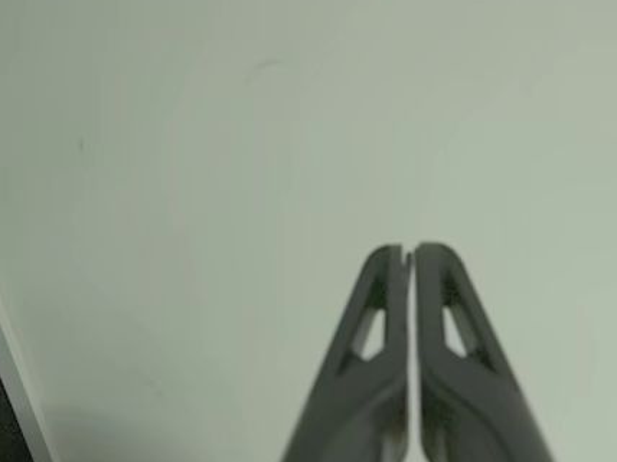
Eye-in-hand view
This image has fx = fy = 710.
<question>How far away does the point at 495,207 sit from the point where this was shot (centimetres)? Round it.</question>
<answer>63 centimetres from the camera.</answer>
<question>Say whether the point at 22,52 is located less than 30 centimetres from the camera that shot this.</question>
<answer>No</answer>
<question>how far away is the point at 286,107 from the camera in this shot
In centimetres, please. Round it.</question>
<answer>Close to 61 centimetres.</answer>
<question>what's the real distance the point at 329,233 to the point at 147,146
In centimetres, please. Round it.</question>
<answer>I get 18 centimetres.</answer>
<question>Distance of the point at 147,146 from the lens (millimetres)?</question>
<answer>I'd say 650 millimetres.</answer>
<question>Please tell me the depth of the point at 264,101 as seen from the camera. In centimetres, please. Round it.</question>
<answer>About 61 centimetres from the camera.</answer>
